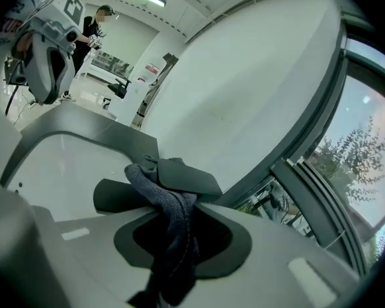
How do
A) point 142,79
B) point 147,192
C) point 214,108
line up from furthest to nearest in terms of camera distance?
1. point 142,79
2. point 214,108
3. point 147,192

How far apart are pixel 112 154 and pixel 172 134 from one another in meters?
0.273

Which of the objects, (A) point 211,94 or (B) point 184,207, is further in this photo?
(A) point 211,94

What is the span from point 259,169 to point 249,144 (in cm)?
16.7

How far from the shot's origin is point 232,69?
30.3cm

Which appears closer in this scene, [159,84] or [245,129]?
[245,129]

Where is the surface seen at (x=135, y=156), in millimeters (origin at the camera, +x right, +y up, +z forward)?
(-207, -10, 329)

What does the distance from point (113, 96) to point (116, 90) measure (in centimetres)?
21.4

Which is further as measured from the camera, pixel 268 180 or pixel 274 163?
pixel 268 180

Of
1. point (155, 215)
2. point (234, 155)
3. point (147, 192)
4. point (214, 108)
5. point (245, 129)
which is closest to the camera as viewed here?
point (155, 215)

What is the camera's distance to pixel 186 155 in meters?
0.331

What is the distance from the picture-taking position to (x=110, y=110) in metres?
1.377

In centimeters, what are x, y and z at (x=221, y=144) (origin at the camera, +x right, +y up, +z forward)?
(7.3, 2.4, 24.3)

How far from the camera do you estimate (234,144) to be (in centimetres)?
23.5

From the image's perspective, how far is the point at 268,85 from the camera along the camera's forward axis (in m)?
0.185

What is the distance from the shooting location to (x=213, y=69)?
41.3 centimetres

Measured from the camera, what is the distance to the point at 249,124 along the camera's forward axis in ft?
0.681

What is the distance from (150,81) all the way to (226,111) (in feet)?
5.057

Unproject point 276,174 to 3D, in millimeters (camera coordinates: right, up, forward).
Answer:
(336, -82, 337)

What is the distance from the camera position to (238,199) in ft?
1.611

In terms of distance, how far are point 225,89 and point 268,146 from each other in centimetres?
23.6

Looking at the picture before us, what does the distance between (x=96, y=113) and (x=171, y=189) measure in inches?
19.14

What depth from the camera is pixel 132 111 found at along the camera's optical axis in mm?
1310
